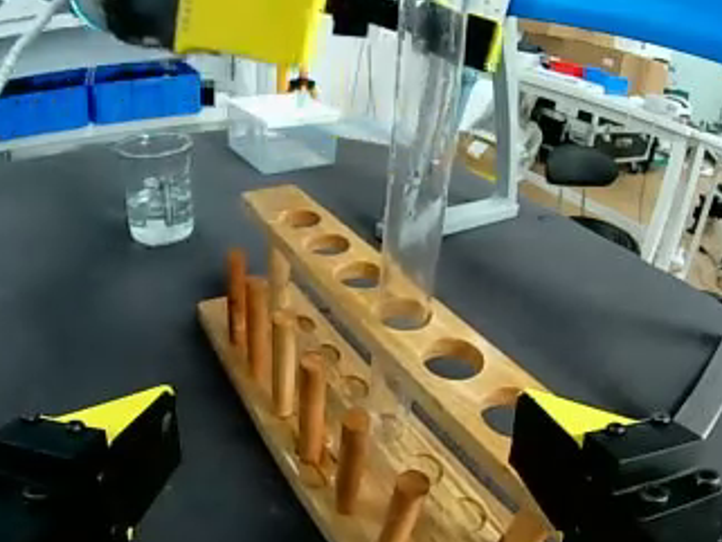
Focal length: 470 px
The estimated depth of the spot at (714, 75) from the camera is 407 cm.
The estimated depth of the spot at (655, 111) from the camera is 149 cm.
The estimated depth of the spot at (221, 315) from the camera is 28 cm.
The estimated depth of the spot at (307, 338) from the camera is 27 cm.
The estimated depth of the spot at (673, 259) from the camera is 205 cm.
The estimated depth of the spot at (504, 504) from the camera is 19 cm.
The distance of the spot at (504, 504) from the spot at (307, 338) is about 14 cm.
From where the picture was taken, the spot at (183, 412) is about 23 cm away.
